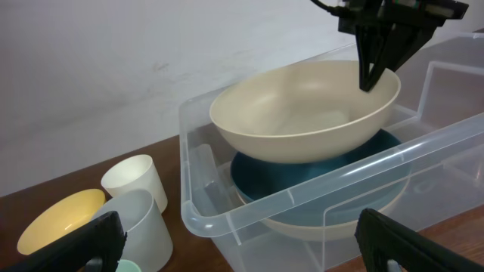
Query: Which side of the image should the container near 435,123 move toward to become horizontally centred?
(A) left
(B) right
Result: A
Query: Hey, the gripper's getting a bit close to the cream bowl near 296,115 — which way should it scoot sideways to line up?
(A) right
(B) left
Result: A
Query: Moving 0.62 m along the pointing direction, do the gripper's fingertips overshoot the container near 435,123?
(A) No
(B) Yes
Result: B
